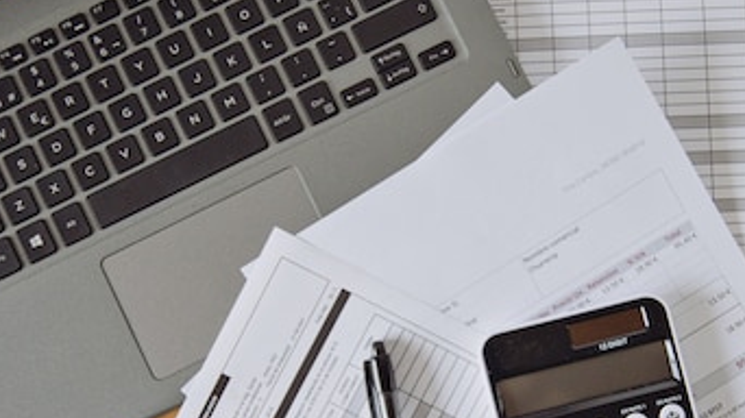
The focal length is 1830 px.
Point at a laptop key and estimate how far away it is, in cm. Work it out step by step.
Location: (177, 170)
Edges: (92, 214), (262, 129)
Apparent size = √((262 − 92)² + (214 − 129)²) = 190 px
Real size ≈ 9.2 cm
Depth = focal length × real size ÷ apparent size = 1830 × 9.2 ÷ 190 = 88.6 cm
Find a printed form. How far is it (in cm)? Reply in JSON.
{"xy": [630, 238], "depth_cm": 89.2}
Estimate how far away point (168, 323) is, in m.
0.885
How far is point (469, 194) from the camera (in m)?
0.889
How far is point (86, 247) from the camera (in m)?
0.885
